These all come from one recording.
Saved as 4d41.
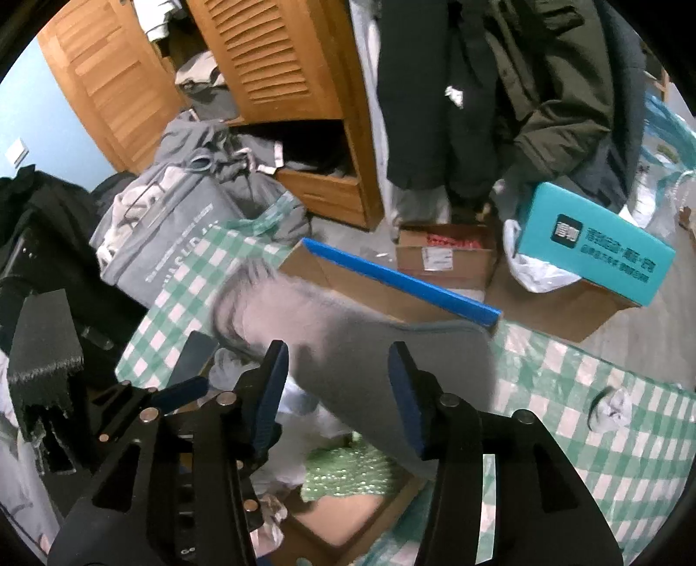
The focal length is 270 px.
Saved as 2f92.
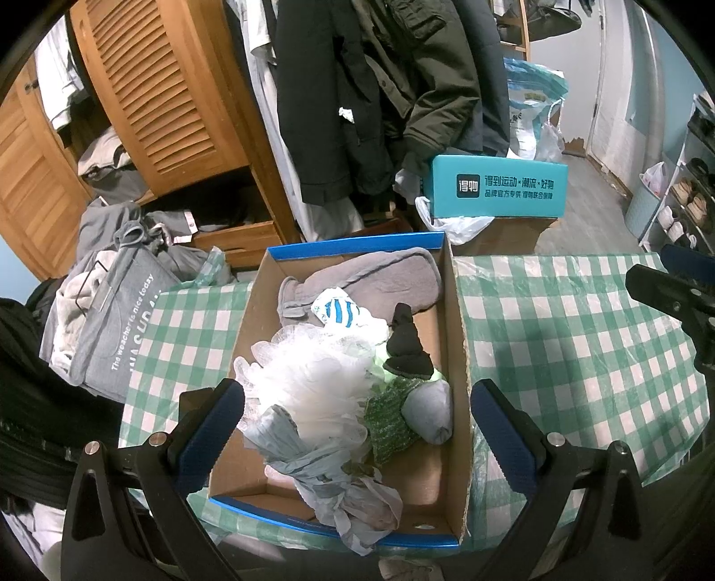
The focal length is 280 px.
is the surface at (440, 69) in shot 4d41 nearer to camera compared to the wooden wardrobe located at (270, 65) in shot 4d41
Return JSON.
{"estimate": true}
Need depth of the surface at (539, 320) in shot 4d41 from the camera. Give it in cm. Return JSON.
{"estimate_cm": 51.3}
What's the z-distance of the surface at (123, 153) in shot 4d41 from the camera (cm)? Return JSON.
{"estimate_cm": 69.4}
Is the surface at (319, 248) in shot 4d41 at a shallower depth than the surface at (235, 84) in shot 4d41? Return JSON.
{"estimate": true}
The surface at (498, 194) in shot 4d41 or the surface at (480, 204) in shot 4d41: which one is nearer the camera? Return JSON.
{"estimate": "surface at (498, 194) in shot 4d41"}
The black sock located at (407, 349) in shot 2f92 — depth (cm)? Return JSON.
{"estimate_cm": 30.0}
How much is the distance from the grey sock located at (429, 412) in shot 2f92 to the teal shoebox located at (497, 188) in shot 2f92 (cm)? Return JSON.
{"estimate_cm": 47.4}
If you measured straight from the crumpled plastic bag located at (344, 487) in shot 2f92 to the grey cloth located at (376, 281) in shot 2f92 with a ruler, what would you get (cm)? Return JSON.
{"estimate_cm": 22.4}
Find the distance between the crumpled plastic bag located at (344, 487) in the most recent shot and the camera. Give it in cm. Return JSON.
{"estimate_cm": 17.1}
